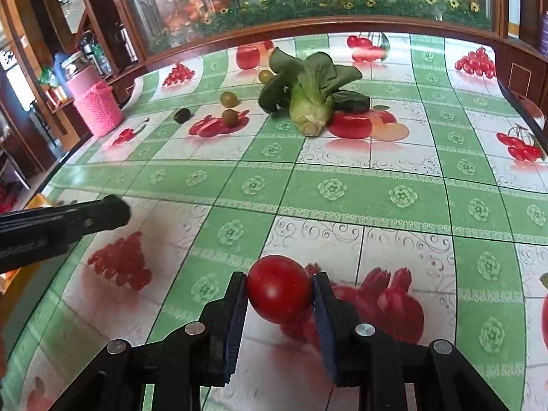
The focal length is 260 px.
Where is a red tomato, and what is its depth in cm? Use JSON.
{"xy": [279, 288], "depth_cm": 10.1}
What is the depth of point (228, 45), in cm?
100.8
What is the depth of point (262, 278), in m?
0.106
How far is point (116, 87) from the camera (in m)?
1.173
